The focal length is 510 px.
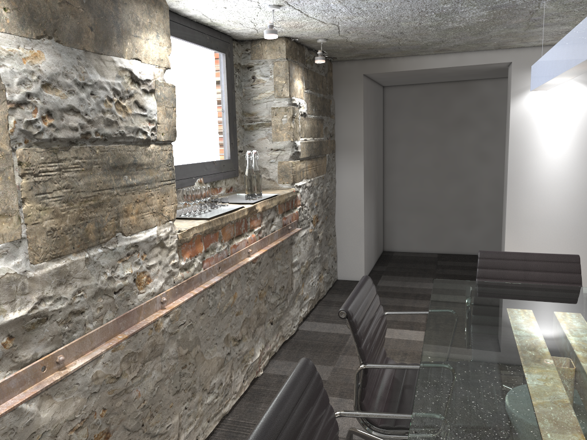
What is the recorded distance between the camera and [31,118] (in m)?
1.41

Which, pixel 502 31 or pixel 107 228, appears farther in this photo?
pixel 502 31

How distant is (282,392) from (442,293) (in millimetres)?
1344

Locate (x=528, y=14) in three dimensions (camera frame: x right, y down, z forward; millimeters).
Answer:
(1430, -1255, 3097)

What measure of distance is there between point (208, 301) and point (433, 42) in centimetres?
281

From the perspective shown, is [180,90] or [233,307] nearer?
[233,307]

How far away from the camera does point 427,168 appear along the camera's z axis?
239 inches

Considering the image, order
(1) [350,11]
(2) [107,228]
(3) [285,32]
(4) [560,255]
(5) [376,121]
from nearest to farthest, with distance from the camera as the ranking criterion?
(2) [107,228], (4) [560,255], (1) [350,11], (3) [285,32], (5) [376,121]

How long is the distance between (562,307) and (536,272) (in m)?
0.42

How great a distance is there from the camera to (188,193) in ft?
8.09

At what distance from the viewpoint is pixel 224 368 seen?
2.65 m

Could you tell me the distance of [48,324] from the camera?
4.92 ft

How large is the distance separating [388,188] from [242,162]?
2913 millimetres

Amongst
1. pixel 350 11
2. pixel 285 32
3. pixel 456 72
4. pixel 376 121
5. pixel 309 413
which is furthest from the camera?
pixel 376 121

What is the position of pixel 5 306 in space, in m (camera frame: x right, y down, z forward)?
(-0.77, 0.23, 1.35)

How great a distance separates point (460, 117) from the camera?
231 inches

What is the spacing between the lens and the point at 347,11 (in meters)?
2.91

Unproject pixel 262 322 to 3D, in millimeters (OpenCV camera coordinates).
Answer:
(-193, 645, 3205)

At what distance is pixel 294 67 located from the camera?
3703 mm

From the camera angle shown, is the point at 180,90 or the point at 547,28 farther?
the point at 547,28

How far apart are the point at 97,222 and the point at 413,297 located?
3.41 meters

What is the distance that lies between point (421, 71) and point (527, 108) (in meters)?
1.00

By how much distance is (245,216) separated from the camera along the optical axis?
2.82m
